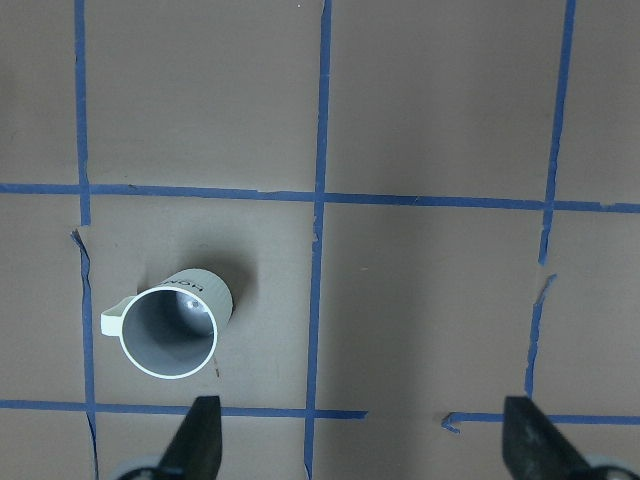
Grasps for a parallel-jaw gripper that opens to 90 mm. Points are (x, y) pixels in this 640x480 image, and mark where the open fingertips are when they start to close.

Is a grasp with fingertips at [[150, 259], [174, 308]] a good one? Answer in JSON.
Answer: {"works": true}

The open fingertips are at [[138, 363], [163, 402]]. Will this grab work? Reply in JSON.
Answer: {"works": false, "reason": "finger_hits_object"}

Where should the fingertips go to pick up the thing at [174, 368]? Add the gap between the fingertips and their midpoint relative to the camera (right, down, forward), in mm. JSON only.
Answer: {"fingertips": [[167, 271], [223, 351]], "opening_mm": 90, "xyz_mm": [-117, 65, 427]}

